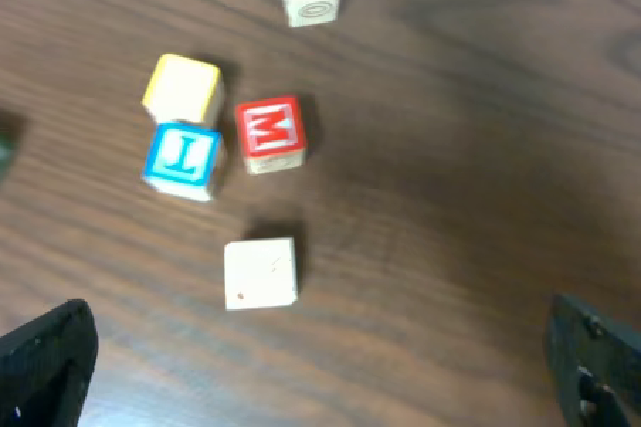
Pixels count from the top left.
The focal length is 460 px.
### How far ahead of the fingertips is the whitish block near 183,94, measured along the gripper's pointing direction? Measure in meters. Answer in JSON.
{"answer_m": 0.157}

### With a tolerance of 0.03 meters, is the gripper pointed at the whitish block near 183,94? Answer in JSON.
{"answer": false}

### Do I correct left or right to get aligned with the blue-lettered block near 187,148? Answer in JSON.
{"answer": "left"}

### How far in front of the end effector tip, along its axis, is the blue-lettered block near 187,148? Measure in meters. Answer in JSON.
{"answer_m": 0.138}

